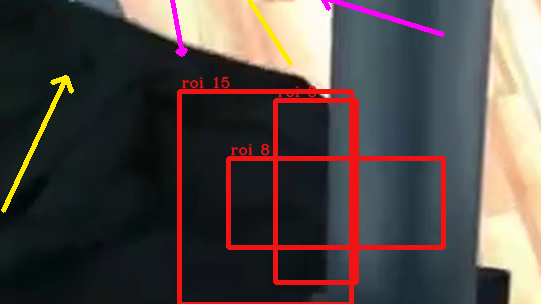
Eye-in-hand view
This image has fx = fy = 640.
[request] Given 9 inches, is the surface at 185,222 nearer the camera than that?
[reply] no
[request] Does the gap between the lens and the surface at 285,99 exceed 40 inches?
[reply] no
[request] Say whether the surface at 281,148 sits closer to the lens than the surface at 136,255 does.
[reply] no
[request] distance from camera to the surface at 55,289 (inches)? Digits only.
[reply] 14.8
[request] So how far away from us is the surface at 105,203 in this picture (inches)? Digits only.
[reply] 16.0
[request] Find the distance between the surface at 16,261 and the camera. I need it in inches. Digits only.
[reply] 15.1
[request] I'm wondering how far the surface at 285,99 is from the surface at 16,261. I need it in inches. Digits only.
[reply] 8.7
